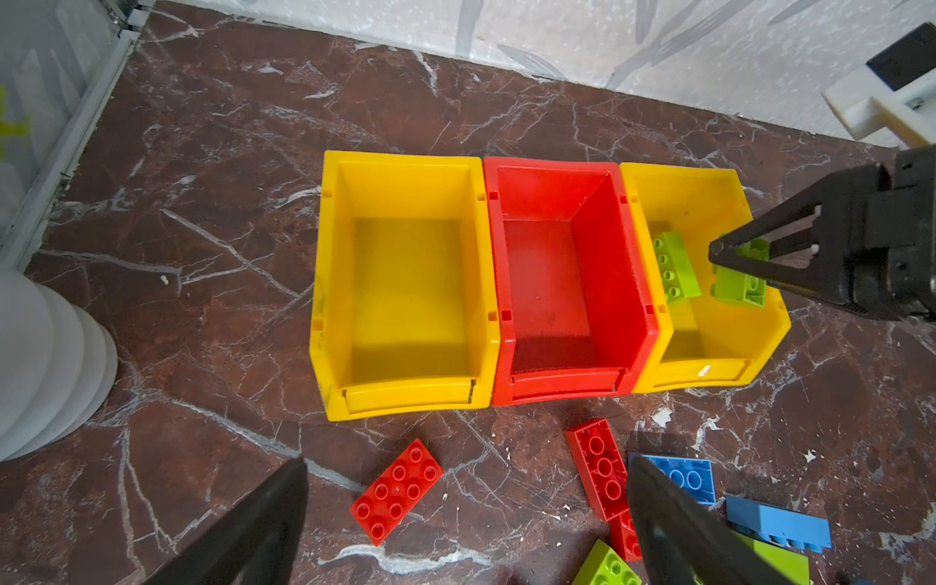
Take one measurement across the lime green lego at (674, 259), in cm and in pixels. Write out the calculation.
Real size: about 6.3 cm
Edges: (668, 232), (684, 298)
Size in pixels = sqrt((684 - 668)^2 + (298 - 232)^2) = 68 px
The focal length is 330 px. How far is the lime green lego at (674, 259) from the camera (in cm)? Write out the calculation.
Distance from the camera = focal length * real size / size in pixels = 330 * 6.3 / 68 = 30.6 cm
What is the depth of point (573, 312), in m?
0.321
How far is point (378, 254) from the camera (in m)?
0.307
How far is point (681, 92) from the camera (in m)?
0.447
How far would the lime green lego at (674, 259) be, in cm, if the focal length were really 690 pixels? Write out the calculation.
Distance from the camera = focal length * real size / size in pixels = 690 * 6.3 / 68 = 63.9 cm
